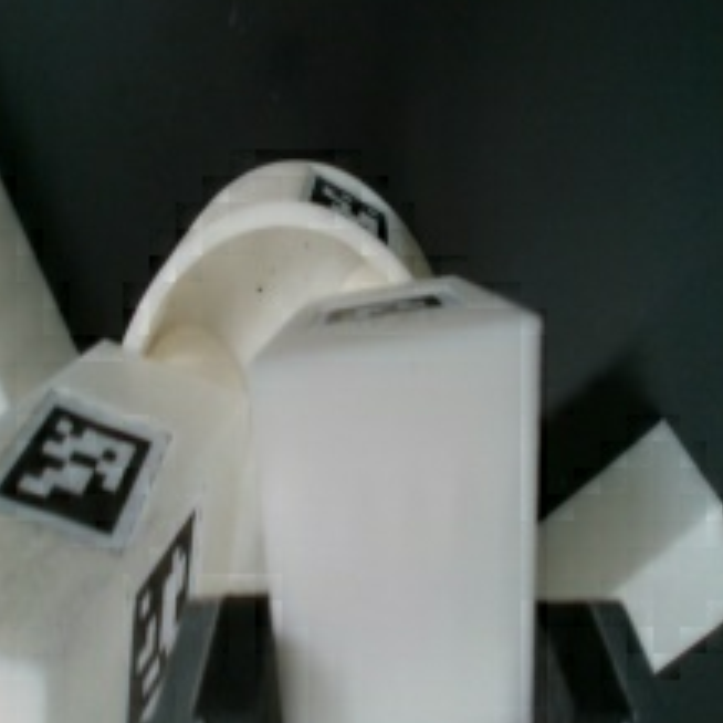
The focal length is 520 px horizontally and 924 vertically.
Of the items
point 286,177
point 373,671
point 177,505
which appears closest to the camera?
point 373,671

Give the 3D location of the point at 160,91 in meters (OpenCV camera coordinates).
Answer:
(-0.056, -0.042, 0.146)

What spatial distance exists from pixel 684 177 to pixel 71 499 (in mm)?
159

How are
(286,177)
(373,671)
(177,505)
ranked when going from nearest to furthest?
(373,671), (177,505), (286,177)

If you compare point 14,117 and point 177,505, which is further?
point 14,117

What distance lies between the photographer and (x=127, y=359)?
12.5cm

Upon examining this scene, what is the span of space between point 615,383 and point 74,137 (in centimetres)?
16.4

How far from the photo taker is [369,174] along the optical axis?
0.490 ft

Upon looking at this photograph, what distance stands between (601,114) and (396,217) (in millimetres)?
59

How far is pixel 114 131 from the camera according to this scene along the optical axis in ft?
0.488

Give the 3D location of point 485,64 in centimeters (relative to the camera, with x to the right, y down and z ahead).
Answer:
(3.4, -4.6, 14.3)

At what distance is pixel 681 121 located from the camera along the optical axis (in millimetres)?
145

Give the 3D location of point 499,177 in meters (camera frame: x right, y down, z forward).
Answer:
(0.039, -0.030, 0.149)

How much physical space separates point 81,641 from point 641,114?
15.0 centimetres

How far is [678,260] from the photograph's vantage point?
0.153 m

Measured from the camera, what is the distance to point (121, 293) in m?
0.158

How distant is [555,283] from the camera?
0.507 feet

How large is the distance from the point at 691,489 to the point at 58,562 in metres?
0.149

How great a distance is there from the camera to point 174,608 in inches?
4.37

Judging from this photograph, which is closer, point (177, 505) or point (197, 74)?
point (177, 505)

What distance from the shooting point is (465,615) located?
2.91 inches

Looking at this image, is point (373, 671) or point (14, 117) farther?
point (14, 117)

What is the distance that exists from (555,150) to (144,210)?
11.8 cm
